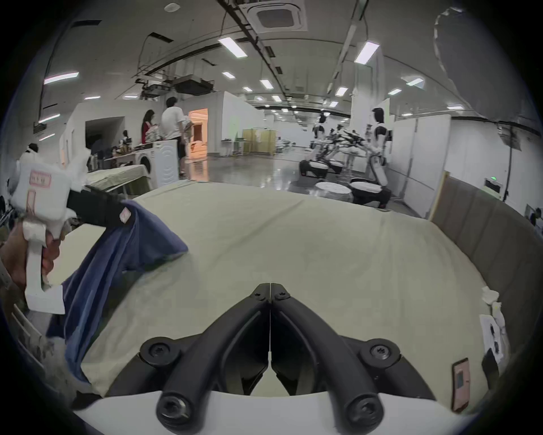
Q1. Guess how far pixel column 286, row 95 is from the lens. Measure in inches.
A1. In this image, the depth of pixel column 286, row 95 is roughly 258.3 in.

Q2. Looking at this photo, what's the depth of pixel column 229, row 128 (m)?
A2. The camera sees pixel column 229, row 128 at a depth of 6.390 m.

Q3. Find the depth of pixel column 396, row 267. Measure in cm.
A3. In camera coordinates, pixel column 396, row 267 has a depth of 40.0 cm.

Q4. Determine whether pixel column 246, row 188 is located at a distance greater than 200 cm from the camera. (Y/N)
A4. N.

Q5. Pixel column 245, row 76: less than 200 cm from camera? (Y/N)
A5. N.

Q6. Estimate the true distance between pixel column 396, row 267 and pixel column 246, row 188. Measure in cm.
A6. As the crow flies, pixel column 396, row 267 to pixel column 246, row 188 is 91.4 cm.

